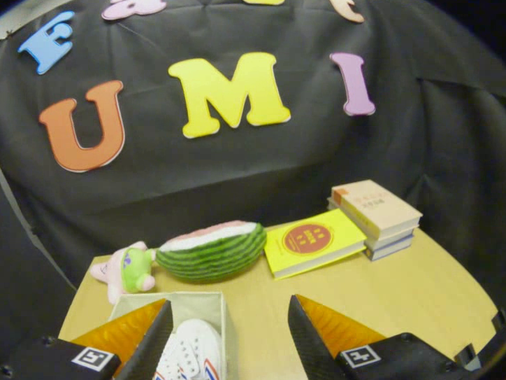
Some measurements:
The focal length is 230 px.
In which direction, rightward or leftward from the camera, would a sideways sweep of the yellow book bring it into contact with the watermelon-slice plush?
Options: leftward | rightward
leftward
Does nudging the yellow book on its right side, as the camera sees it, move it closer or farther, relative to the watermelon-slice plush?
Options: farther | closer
closer
